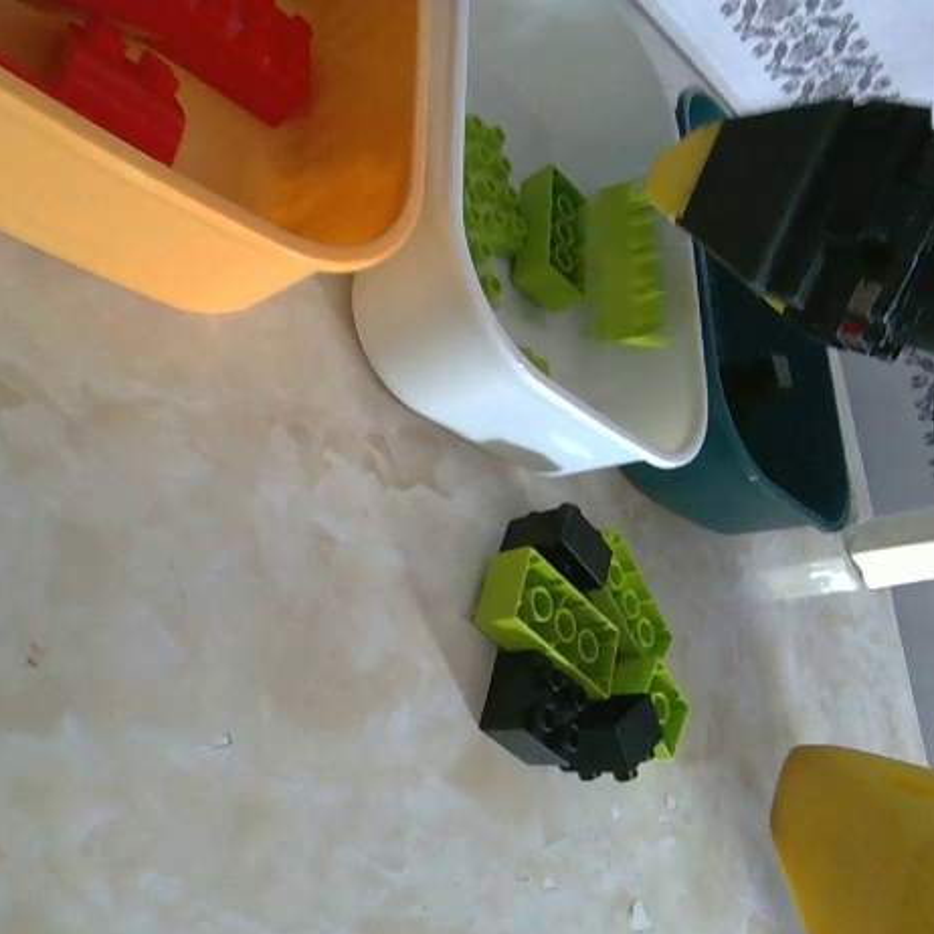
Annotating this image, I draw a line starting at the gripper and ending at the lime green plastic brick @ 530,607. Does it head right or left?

Right.

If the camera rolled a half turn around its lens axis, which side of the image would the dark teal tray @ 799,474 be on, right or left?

Left.

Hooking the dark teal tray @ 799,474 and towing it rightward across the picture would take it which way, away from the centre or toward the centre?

Away from the centre.

